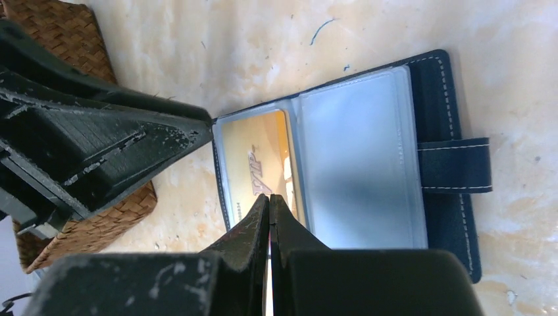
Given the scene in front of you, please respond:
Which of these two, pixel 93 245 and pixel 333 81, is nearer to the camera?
pixel 333 81

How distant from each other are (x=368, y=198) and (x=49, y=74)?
0.590 ft

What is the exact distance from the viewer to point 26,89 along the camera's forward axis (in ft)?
0.41

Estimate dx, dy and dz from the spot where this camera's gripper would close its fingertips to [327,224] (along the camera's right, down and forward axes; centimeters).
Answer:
(3.1, 1.6, 1.0)

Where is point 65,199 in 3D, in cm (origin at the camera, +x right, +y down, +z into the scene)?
(-11.0, 2.0, 14.5)

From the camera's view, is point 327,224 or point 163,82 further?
point 163,82

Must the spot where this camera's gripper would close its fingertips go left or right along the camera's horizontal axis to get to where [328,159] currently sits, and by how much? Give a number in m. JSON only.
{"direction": "right", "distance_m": 0.030}

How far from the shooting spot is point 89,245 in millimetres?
317

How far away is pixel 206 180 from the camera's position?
235 millimetres

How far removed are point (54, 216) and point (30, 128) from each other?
0.149ft

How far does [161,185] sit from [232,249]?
8.87 inches

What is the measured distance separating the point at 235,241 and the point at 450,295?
0.06m

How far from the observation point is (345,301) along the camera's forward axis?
0.03m

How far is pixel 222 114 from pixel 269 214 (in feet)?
0.40

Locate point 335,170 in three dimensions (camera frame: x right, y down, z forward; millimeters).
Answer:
(30, 6, 152)

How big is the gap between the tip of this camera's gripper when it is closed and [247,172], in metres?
0.05

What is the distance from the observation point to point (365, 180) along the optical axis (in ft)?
0.46

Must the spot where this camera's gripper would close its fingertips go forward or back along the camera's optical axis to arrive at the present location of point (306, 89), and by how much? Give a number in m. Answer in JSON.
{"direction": "forward", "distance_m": 0.020}

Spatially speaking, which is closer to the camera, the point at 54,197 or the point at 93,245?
the point at 54,197

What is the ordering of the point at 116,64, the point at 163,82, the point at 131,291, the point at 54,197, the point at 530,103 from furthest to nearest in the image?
the point at 116,64
the point at 163,82
the point at 54,197
the point at 530,103
the point at 131,291

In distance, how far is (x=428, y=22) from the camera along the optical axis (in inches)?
5.03

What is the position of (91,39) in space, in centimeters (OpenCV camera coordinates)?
(-20.7, -13.3, 31.0)

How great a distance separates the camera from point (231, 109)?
8.21 inches

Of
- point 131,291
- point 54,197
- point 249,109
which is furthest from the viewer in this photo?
point 249,109

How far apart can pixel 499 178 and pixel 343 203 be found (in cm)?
6.8

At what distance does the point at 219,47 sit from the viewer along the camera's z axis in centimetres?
21.0

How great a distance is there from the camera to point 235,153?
195 millimetres
